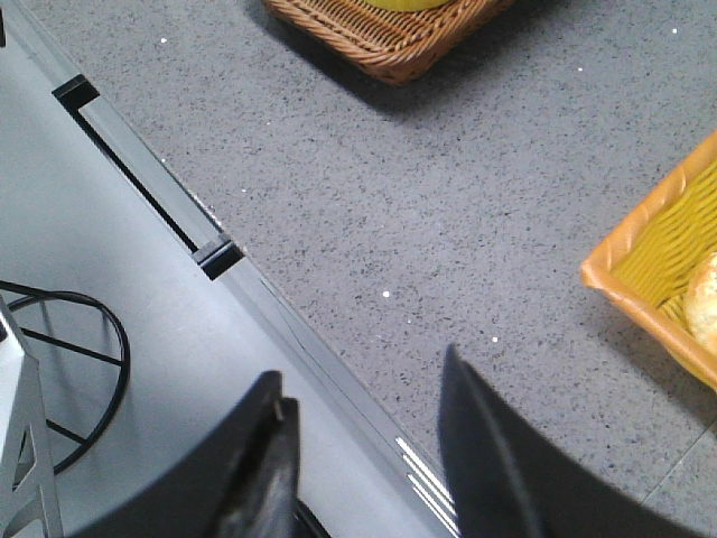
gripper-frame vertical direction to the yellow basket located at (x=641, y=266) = down
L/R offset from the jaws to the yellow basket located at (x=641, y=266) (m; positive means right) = +0.143
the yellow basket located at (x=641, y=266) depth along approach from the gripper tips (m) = 0.169
